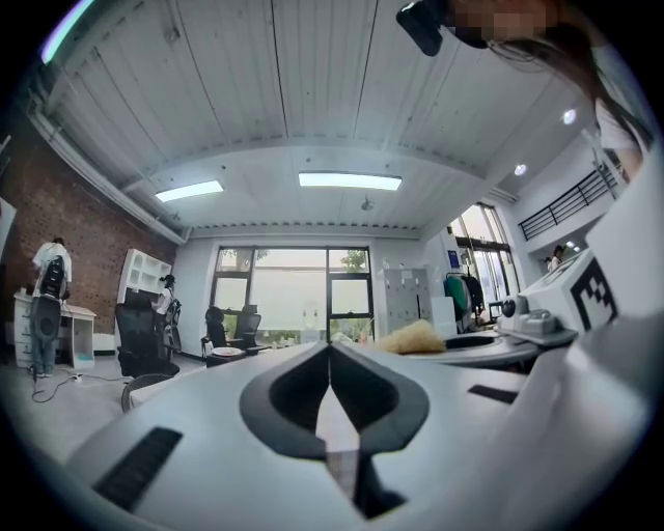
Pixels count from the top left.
Input: From the surface at <244, 214>, how far is the surface at <348, 248>? Tell me briefly.
Output: Somewhere around 2.28 m.
Input: How far is the surface at <439, 222> from me, looking through this camera? Tell me briefly.
Output: The surface at <439, 222> sits about 2.73 m away.
Input: Distance from the surface at <467, 316> to the surface at <395, 221>? Tell me briefly.
Output: It comes to 2.45 m.
Input: Tell me how far into the scene the surface at <348, 248> sits, measured from the camera. Tell me briefly.
Output: It's roughly 3.50 m from the lens.
Input: Tell me the distance between the surface at <240, 189> and the surface at <439, 222>. Tell me briefly.
Output: Best guess: 3.67 m.
Input: How far back from the lens is the surface at <244, 324>? Tell me briefly.
Output: The depth is 2.44 m.
Input: depth check: the surface at <244, 214> vs the surface at <240, 189>, which is farther
Tell me briefly.
Output: The surface at <244, 214>, I'd say.
Input: Looking at this photo, what's the depth of the surface at <395, 221>? Tell me briefly.
Output: Approximately 3.09 m.
